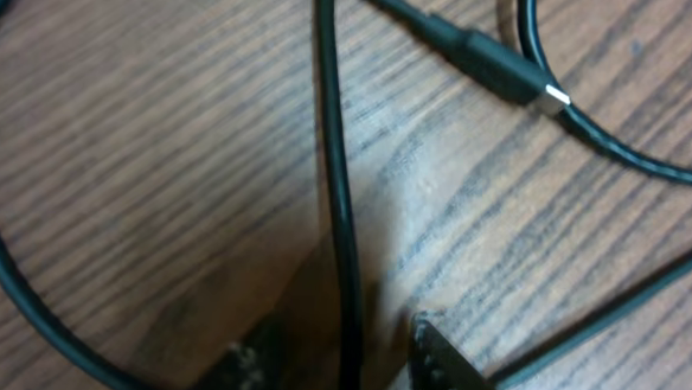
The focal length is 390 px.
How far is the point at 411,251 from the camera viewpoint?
0.331ft

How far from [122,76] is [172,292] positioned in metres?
0.06

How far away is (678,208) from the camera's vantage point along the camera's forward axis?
10.5 centimetres

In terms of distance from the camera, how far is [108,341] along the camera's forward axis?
0.10m

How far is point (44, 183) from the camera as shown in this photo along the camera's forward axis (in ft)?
0.32

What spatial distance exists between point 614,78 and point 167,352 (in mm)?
140

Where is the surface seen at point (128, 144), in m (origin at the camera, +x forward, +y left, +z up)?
(0.098, 0.055, 0.013)

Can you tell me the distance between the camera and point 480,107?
10.3cm

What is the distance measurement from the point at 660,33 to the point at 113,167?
15.3 cm

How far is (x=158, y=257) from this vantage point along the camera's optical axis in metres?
0.10

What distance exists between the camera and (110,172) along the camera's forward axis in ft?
0.32

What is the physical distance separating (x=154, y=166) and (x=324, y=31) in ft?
0.18

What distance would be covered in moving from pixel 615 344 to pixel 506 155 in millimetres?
60

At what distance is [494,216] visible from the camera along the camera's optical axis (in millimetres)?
102

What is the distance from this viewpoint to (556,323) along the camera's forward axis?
4.01 inches

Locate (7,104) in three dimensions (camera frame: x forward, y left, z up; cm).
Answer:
(9.7, 8.5, 2.3)

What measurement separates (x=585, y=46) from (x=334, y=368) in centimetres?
11.1

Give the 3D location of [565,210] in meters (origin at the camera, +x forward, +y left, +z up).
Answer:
(0.103, -0.060, -0.004)
